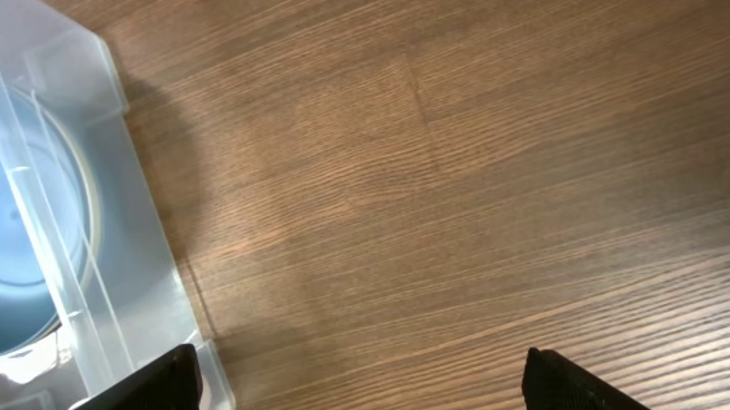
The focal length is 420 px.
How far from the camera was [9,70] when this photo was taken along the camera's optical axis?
23.7 centimetres

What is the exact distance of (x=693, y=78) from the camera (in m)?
0.293

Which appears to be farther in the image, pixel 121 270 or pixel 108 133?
pixel 108 133

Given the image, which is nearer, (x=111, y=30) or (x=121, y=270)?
(x=121, y=270)

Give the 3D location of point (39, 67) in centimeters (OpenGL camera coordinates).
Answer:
(-20.7, 8.7, -27.0)

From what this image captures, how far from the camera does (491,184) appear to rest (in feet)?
1.034

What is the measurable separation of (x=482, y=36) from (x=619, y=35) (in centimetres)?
9.7

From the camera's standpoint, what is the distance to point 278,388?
347 mm

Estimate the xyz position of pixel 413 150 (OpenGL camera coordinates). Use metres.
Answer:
(0.037, 0.041, -0.322)

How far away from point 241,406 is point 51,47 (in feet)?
1.007

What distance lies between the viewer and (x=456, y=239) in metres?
0.321

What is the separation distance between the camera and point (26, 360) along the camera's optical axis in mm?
376

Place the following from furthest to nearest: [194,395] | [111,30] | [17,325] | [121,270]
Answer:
[111,30] > [17,325] > [121,270] > [194,395]

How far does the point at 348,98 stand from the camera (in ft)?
1.073

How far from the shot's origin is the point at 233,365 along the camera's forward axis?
1.152 ft

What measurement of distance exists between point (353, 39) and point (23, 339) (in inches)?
12.95

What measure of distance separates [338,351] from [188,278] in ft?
0.458

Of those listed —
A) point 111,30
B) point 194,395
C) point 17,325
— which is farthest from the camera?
point 111,30

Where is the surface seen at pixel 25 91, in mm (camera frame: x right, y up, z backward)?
(-197, 66, -246)

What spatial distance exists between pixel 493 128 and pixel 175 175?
0.258 meters

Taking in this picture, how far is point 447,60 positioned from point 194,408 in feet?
0.949

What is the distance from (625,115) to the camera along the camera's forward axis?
0.984 ft
